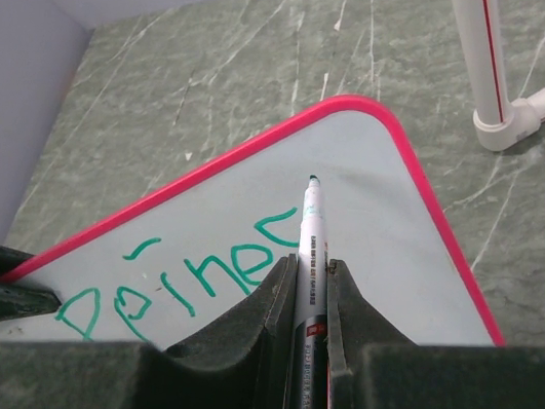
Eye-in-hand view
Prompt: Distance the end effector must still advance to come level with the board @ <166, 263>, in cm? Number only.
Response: 4.8

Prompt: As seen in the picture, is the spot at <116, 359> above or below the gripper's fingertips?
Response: Below

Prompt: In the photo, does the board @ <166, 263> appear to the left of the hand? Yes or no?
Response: Yes

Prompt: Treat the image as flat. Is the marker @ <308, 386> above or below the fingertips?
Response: Below

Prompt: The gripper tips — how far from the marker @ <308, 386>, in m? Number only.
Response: 0.055

